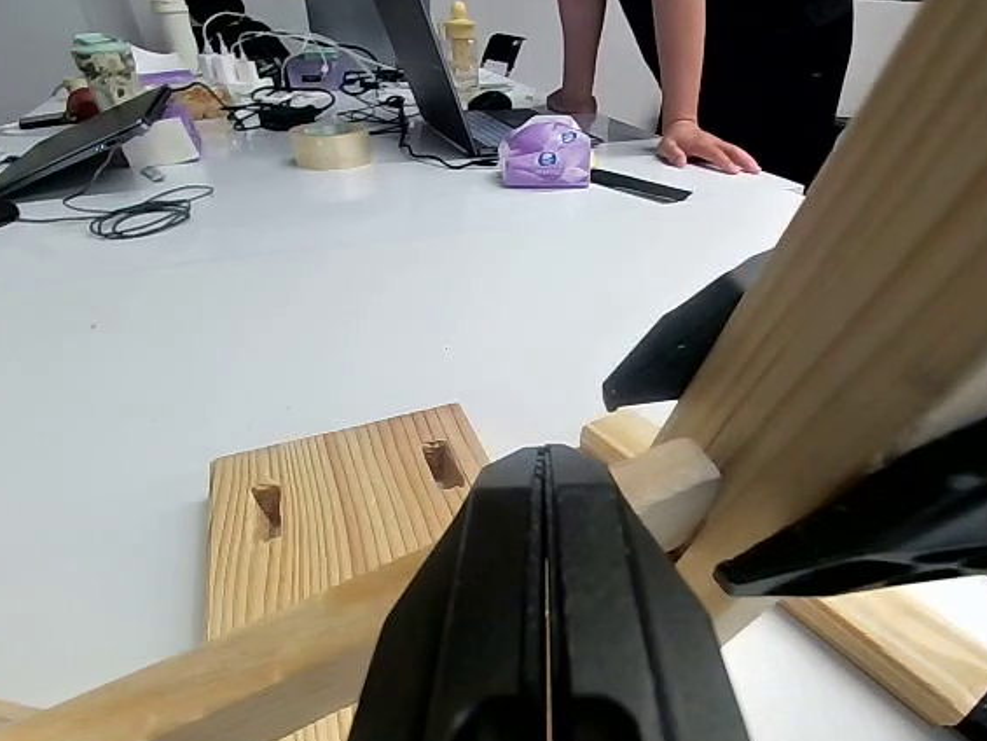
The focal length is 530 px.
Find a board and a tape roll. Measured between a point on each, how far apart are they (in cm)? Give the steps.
Board: pixel (310, 512), depth ≈ 25.0 cm
Tape roll: pixel (325, 145), depth ≈ 76.9 cm
Difference across the image ≈ 48.5 cm
Depth difference = 76.9 - 25.0 = 51.9 cm
Total distance = √(difference across the image² + depth difference²) = √(48.5² + 51.9²) = 71.0 cm
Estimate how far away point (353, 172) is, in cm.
78.0
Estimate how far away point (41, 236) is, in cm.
56.6
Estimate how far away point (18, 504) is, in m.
0.28
